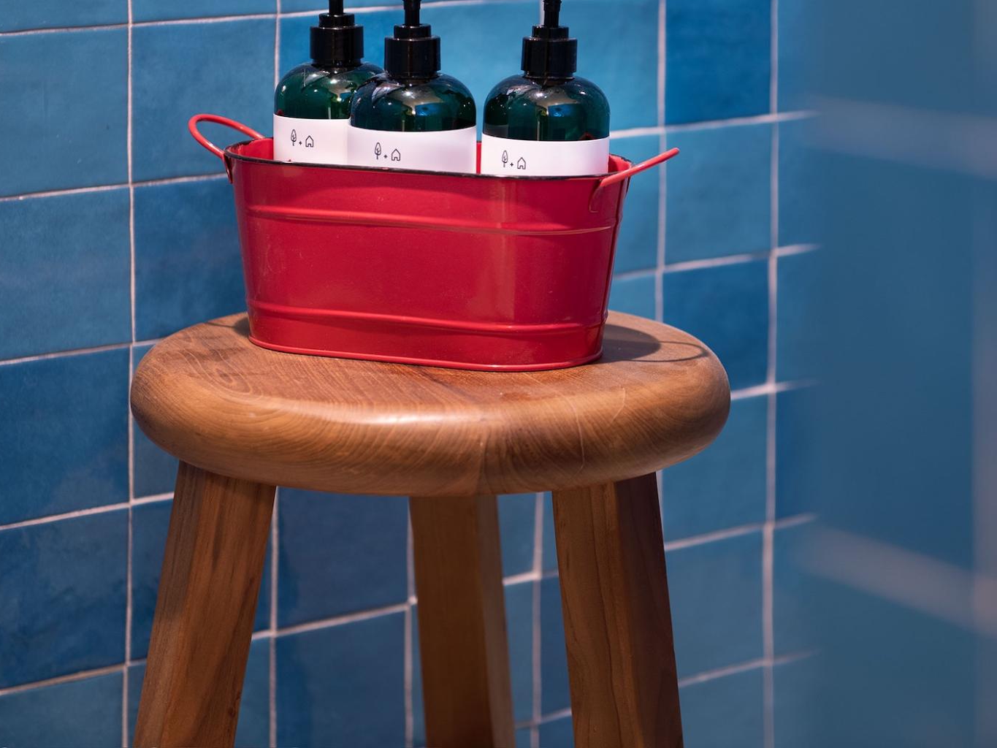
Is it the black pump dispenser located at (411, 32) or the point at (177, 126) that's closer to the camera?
The black pump dispenser located at (411, 32).
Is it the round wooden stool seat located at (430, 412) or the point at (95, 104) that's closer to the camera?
The round wooden stool seat located at (430, 412).
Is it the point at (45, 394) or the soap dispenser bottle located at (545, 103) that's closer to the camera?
The soap dispenser bottle located at (545, 103).
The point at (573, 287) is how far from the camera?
Around 46.7 inches.
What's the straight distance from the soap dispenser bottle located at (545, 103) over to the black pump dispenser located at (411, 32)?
Around 3.3 inches.
